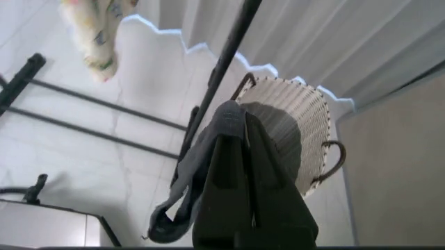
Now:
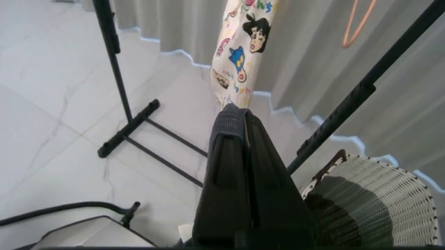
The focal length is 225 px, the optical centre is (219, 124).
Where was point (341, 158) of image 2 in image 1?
[249, 81]
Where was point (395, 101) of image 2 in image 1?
[297, 22]
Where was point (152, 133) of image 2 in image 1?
[44, 96]
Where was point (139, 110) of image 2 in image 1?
[15, 70]
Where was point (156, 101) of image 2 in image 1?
[37, 55]
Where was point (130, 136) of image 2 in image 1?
[13, 105]
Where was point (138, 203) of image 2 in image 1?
[45, 176]
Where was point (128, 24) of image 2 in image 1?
out of view
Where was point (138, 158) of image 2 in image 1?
[33, 129]
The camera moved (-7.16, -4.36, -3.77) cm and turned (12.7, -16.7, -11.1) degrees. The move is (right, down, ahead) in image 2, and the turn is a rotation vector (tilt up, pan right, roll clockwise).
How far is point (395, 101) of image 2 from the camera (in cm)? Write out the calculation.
Match in image 1: (297, 22)
Lens distortion: too large to triangulate
Depth by eye ≈ 100.6 cm
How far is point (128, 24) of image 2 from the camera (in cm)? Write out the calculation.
Match in image 1: out of view, so can't triangulate
Depth by eye ≈ 152.5 cm
